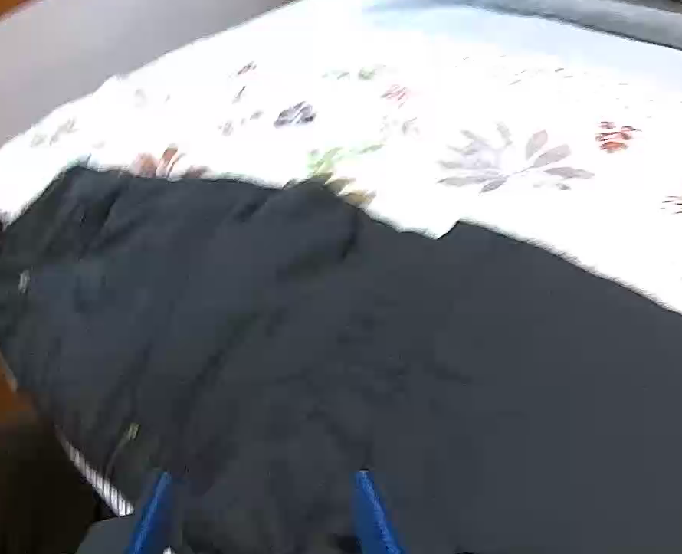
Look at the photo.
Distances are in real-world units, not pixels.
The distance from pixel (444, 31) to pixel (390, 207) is 60 cm.
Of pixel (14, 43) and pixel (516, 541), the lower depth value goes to pixel (516, 541).
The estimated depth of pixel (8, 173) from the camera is 63 cm.
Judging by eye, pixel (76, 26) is 121 cm from the camera.
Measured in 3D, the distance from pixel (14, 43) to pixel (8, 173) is 85 cm.
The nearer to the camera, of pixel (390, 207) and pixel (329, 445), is pixel (329, 445).
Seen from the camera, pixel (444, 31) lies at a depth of 79 cm.
